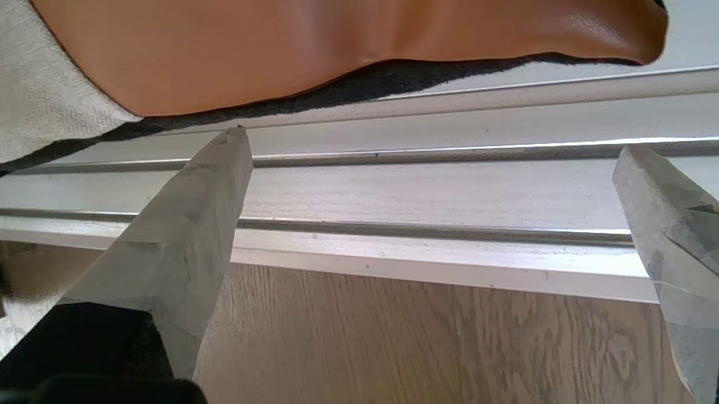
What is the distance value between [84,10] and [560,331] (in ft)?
1.02

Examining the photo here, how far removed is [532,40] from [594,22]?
0.02 meters

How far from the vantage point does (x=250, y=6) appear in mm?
168

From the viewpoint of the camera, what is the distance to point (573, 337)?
31.1 centimetres

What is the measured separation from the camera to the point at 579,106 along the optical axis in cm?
21.1

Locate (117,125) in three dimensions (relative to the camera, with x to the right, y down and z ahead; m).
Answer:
(-0.117, -0.038, 0.242)

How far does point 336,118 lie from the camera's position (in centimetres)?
27.6

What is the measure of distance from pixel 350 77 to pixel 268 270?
0.28 meters

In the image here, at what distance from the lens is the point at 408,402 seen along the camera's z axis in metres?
0.39

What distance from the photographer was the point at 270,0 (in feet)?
0.54

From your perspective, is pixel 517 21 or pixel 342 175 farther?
pixel 342 175

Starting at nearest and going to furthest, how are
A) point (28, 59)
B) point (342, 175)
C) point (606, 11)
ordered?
point (606, 11)
point (28, 59)
point (342, 175)

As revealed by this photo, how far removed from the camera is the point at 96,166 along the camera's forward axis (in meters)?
0.40

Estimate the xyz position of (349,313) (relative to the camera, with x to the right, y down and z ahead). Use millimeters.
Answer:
(-7, 89, 400)

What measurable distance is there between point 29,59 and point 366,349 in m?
0.30

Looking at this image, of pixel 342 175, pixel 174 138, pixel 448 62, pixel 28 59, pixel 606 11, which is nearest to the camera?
pixel 606 11

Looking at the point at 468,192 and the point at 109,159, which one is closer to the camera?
the point at 468,192

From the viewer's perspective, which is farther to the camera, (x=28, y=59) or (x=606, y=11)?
(x=28, y=59)

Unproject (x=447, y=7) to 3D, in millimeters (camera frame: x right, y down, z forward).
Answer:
(27, -59, 144)

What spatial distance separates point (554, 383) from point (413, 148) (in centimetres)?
19.5

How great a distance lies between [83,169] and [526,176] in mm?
360

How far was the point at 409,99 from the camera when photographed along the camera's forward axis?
250 millimetres

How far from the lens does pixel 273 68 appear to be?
0.614ft
